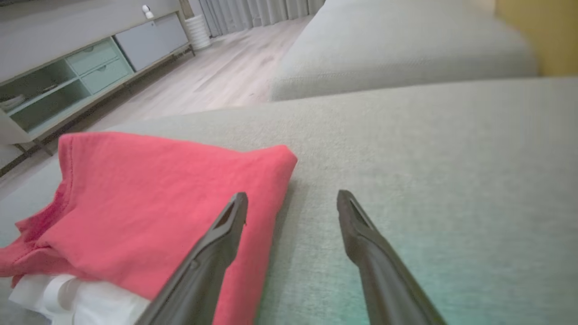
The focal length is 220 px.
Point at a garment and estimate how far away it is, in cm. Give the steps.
Location: (147, 188)
Edge pixels: (129, 290), (163, 138)
Apparent size = sqrt((163 - 129)^2 + (290 - 138)^2) = 156 px
True size: about 10.3 cm
Distance = focal length * true size / apparent size = 220 * 10.3 / 156 = 14.5 cm
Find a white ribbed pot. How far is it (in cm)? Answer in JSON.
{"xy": [195, 23], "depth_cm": 276.3}
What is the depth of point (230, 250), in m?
0.08
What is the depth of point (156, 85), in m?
2.16
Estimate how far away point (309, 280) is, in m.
0.12
